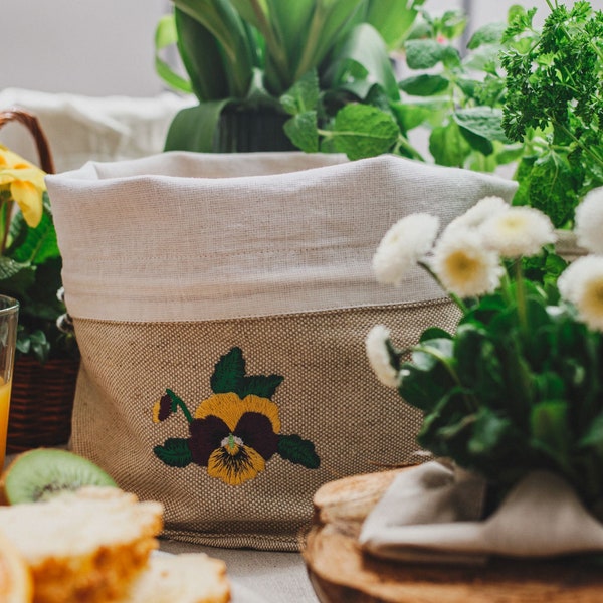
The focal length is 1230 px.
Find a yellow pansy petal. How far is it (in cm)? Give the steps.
Position in the image: (238, 409)
Edges: (199, 406), (277, 411)
Span in pixels = sqrt((277 - 199)^2 + (411 - 406)^2) = 78 px
Real span: about 4.2 cm
Depth = focal length * real span / span in pixels = 1230 * 4.2 / 78 = 66.2 cm
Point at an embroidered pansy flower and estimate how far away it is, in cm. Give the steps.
Position in the image: (233, 426)
Edges: (153, 418), (314, 446)
Span in pixels = sqrt((314 - 153)^2 + (446 - 418)^2) = 163 px
Real span: about 8.7 cm
Depth = focal length * real span / span in pixels = 1230 * 8.7 / 163 = 65.7 cm
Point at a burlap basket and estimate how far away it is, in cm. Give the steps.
Position in the image: (244, 326)
Edges: (168, 535), (321, 157)
Span in pixels = sqrt((321 - 168)^2 + (535 - 157)^2) = 408 px
Real span: about 21.7 cm
Depth = focal length * real span / span in pixels = 1230 * 21.7 / 408 = 65.4 cm
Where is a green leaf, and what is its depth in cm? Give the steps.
Position in the image: (201, 58)
Edges: (176, 8), (218, 98)
Span in pixels = sqrt((218 - 176)^2 + (98 - 8)^2) = 99 px
Real span: about 7.1 cm
Depth = focal length * real span / span in pixels = 1230 * 7.1 / 99 = 88.2 cm
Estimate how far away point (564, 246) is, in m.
0.718
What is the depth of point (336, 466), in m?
0.655
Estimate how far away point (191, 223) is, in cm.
64.5
